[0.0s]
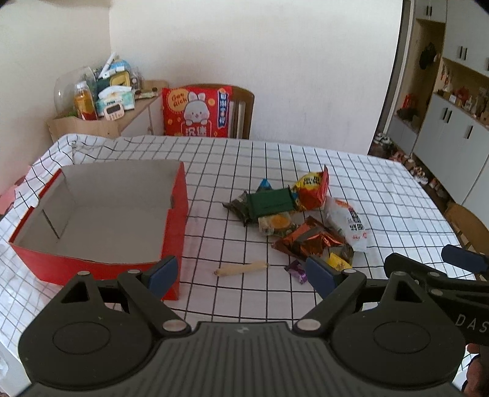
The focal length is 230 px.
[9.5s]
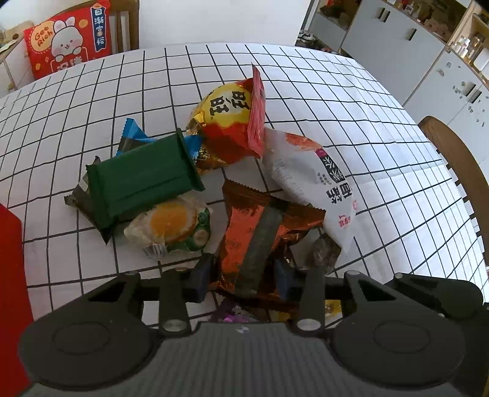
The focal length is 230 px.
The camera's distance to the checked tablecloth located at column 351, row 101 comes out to 341 millimeters.
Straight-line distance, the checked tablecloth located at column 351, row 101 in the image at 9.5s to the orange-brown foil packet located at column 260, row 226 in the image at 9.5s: 330 millimeters.
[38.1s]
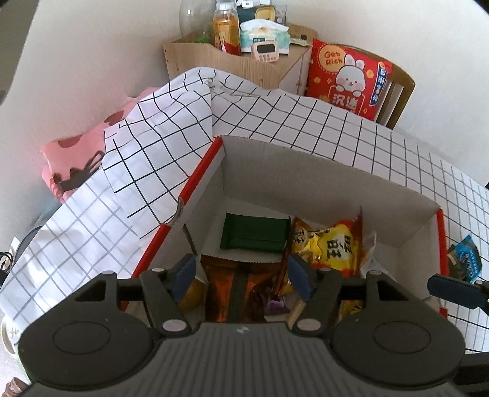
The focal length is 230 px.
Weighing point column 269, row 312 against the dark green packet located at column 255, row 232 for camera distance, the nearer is point column 269, row 312.
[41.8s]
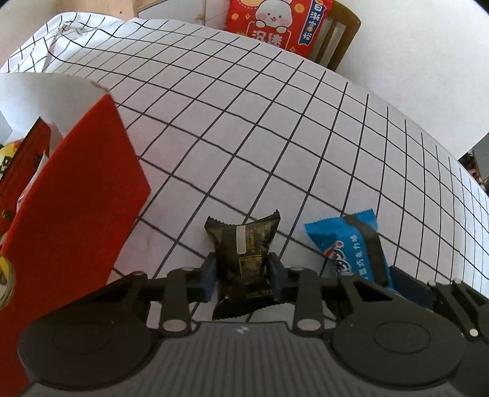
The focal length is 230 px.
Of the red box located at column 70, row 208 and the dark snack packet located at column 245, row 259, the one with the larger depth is the dark snack packet.
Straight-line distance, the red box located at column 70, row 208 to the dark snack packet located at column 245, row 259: 100 millimeters.
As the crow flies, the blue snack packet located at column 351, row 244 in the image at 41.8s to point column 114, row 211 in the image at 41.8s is 164 millimeters.
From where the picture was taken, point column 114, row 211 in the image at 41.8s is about 136 millimeters away.
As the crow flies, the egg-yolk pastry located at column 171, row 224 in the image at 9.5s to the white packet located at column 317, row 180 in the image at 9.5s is 128 millimeters.
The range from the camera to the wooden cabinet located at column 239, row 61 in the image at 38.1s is 479 millimeters.
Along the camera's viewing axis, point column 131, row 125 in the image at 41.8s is 212 millimeters out.
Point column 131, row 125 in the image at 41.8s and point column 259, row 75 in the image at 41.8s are 172 millimeters apart.
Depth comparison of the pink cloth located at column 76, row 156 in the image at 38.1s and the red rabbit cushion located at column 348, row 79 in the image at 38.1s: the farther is the red rabbit cushion.
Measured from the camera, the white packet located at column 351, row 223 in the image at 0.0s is 388 millimeters away.
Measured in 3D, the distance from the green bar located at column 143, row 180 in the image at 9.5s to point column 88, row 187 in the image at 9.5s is 57 millimeters.
